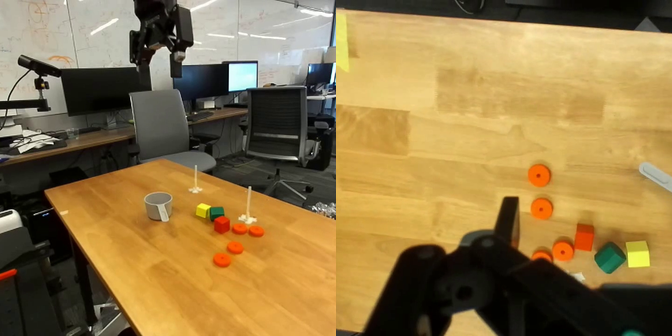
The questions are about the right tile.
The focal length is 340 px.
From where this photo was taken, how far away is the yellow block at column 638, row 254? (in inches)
Around 21.8 in.
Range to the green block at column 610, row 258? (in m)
Estimated at 0.549 m.
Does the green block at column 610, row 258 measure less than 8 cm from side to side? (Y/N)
Y.
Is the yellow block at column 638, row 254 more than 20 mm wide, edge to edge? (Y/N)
Y.
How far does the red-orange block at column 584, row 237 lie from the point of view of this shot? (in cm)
Depth: 55.3 cm.
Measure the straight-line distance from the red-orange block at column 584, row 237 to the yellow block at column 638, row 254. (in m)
That's roughly 0.091 m.
